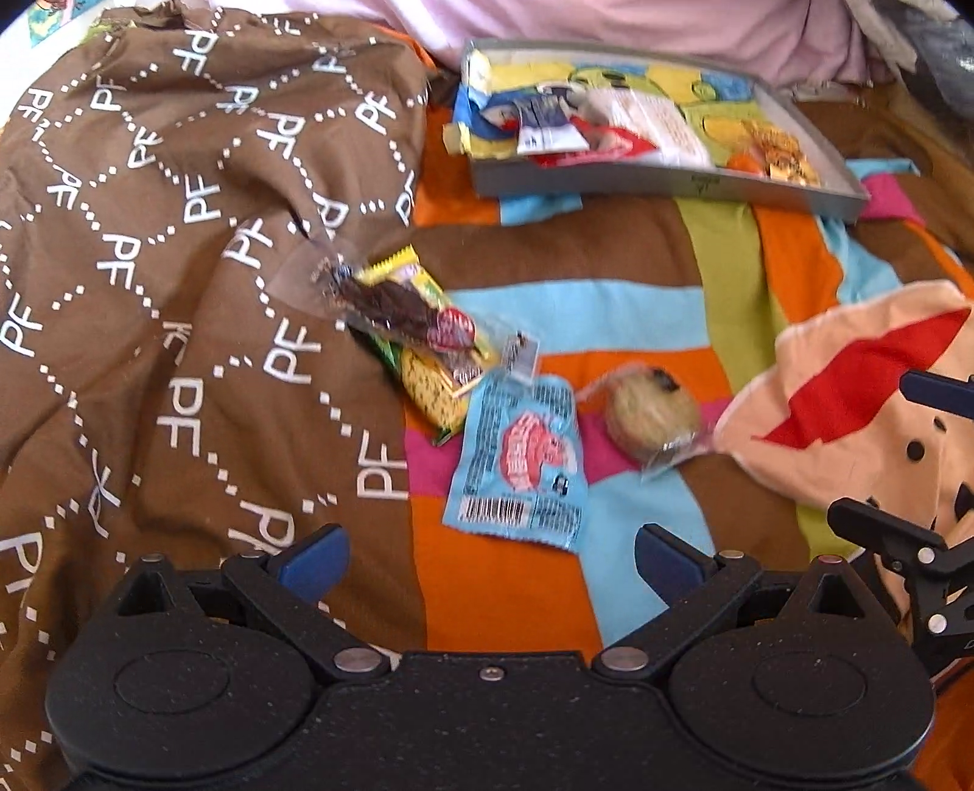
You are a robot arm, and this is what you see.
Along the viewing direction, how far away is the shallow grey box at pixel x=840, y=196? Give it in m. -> The z-distance from the camera to the shallow grey box at pixel x=840, y=196 is 0.257 m.
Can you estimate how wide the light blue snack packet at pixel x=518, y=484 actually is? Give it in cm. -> The span of the light blue snack packet at pixel x=518, y=484 from edge to edge is 5.9 cm.
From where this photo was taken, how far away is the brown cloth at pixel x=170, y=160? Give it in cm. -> The brown cloth at pixel x=170, y=160 lies at roughly 19.9 cm from the camera.
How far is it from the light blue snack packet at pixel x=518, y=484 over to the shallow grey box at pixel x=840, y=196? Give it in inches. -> The Euclidean distance from the light blue snack packet at pixel x=518, y=484 to the shallow grey box at pixel x=840, y=196 measures 13.8 in.
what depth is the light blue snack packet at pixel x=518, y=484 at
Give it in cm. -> The estimated depth of the light blue snack packet at pixel x=518, y=484 from the camera is 20.3 cm.
